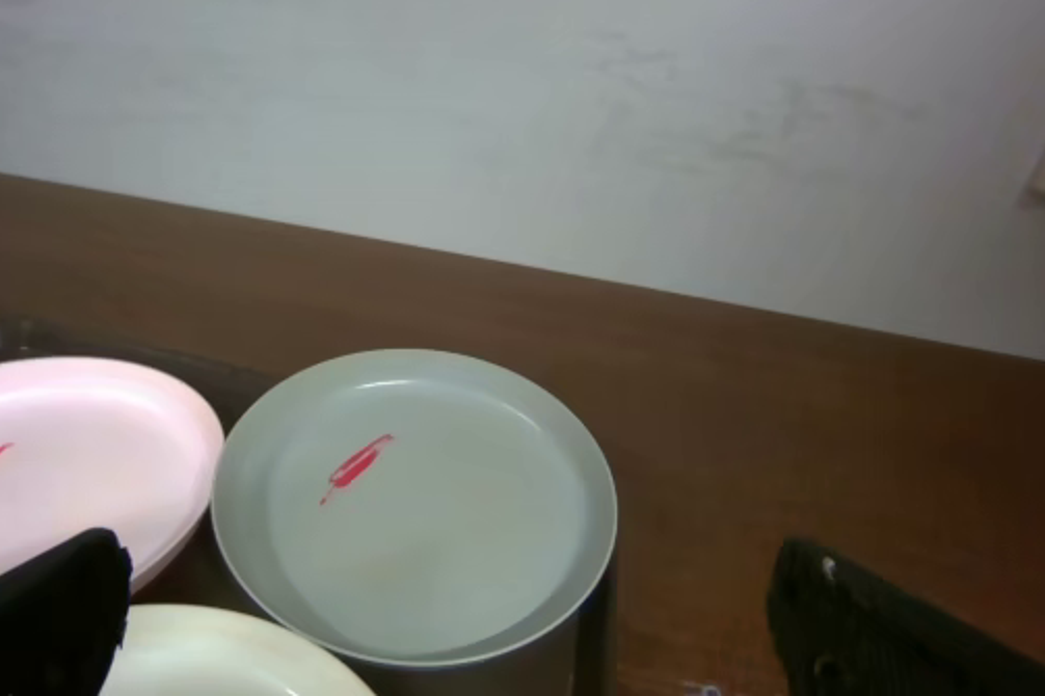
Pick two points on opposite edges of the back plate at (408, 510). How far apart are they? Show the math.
True size ≈ 18.6 cm
Opposite edges: (212, 509), (615, 509)
Apparent size = 615 − 212 = 403 px
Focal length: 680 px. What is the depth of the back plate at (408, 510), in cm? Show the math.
Distance = focal length × true size ÷ apparent size = 680 × 18.6 ÷ 403 = 31.4 cm
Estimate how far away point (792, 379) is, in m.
0.506
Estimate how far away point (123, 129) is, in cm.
64.6
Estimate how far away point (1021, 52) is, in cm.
48.8
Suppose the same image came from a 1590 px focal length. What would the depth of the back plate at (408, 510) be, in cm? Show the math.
Distance = focal length × true size ÷ apparent size = 1590 × 18.6 ÷ 403 = 73.4 cm
